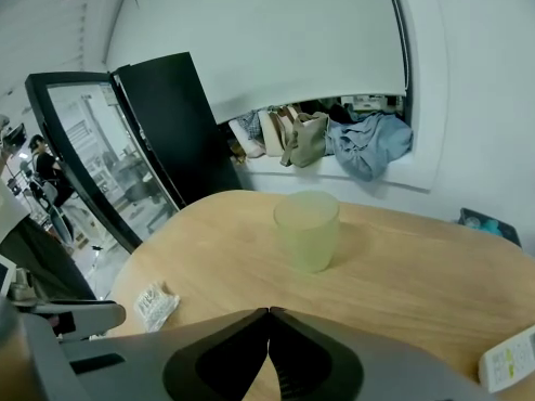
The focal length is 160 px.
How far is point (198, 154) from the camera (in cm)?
75.4
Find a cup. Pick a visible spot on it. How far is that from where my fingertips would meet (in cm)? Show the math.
Where the fingertips would meet: pixel (260, 302), depth ~ 10.7 cm
Cup: pixel (315, 232), depth ~ 17.1 cm
Ahead = object depth - fingertip depth = 17.1 - 10.7 = 6.4 cm
Right of the fingertips ~ 5.4 cm
Down from the fingertips ~ -4.5 cm
Total distance = sqrt(ahead**2 + right**2 + down**2) = sqrt(6.4**2 + 5.4**2 + (-4.5)**2) = 9.5 cm
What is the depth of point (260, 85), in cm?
78.1
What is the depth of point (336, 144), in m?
0.656
